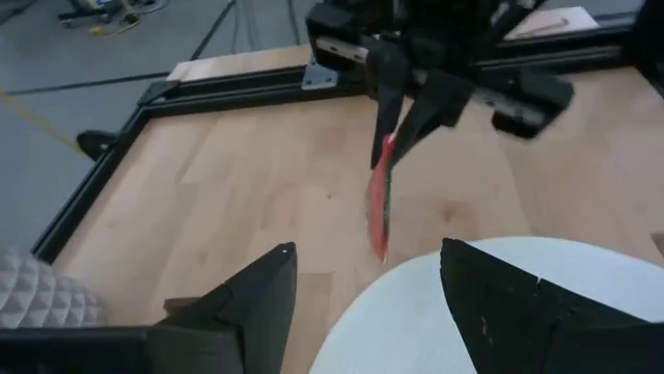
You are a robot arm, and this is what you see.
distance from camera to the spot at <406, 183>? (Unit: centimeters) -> Around 37.1 cm.
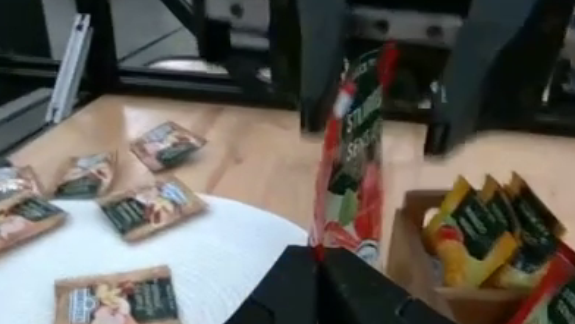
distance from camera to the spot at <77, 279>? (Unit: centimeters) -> Around 31.4 cm.
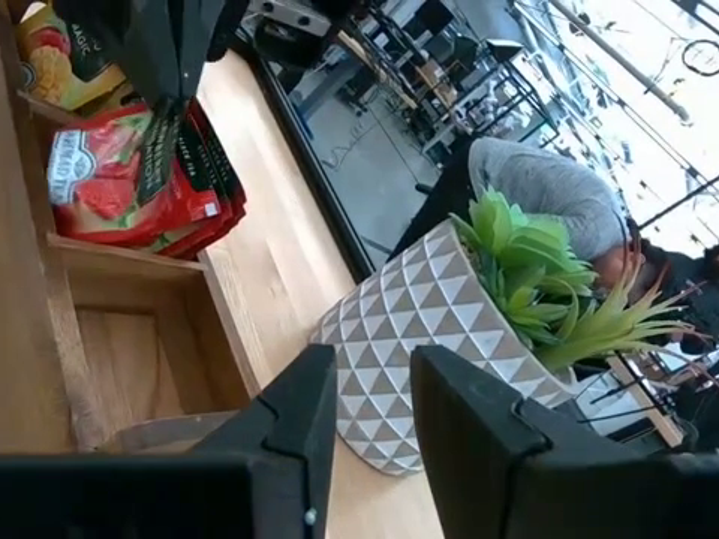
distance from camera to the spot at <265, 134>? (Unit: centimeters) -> Around 51.0 cm.
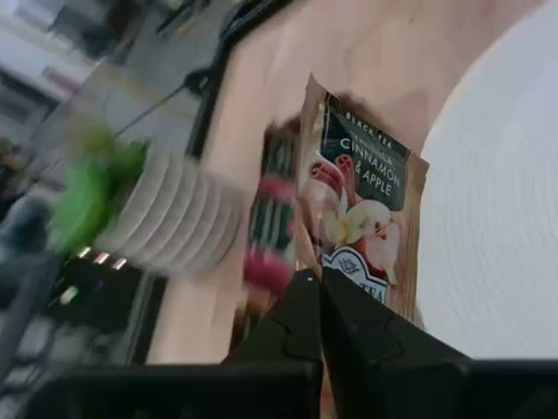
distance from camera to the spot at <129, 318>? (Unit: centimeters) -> Around 229.5 cm.
